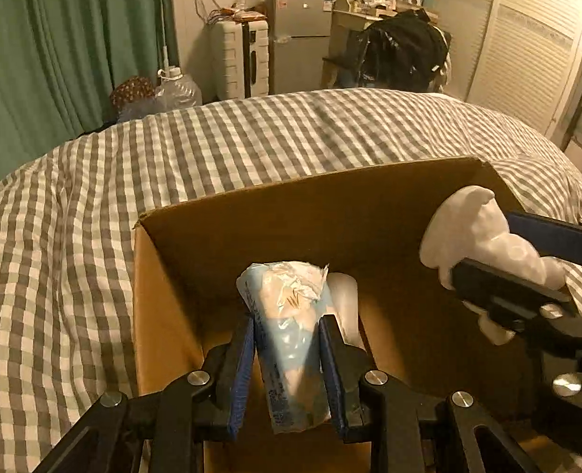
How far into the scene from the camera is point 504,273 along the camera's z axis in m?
0.088

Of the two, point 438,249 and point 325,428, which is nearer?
point 438,249

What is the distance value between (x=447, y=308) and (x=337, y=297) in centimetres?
10.9

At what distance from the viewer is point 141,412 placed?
0.063 meters

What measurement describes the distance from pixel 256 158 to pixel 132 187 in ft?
0.423

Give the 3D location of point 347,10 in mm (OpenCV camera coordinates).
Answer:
(409, -1636, 1604)

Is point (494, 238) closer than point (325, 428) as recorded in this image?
Yes

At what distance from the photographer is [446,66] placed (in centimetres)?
121.1

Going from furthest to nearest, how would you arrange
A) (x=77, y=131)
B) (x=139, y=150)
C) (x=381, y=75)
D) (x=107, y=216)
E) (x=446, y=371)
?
1. (x=77, y=131)
2. (x=381, y=75)
3. (x=139, y=150)
4. (x=107, y=216)
5. (x=446, y=371)

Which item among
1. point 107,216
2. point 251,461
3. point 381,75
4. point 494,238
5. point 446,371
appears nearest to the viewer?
point 494,238

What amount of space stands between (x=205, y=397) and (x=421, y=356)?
0.182m

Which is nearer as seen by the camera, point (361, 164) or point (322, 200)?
point (322, 200)

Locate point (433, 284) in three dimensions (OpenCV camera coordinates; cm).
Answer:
(12.4, 4.1, 23.0)

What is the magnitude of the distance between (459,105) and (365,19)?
1556mm

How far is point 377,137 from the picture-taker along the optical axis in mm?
326

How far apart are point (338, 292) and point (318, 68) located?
6.363 ft

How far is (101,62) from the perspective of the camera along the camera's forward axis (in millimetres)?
1405

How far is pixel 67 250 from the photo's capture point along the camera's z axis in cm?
18.7

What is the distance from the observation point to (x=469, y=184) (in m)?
0.185

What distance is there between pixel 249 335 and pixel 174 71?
1583 millimetres

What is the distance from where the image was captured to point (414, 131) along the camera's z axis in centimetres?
34.6

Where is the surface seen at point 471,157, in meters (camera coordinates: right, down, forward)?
(0.123, -0.055, 0.166)

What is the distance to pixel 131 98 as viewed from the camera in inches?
62.01
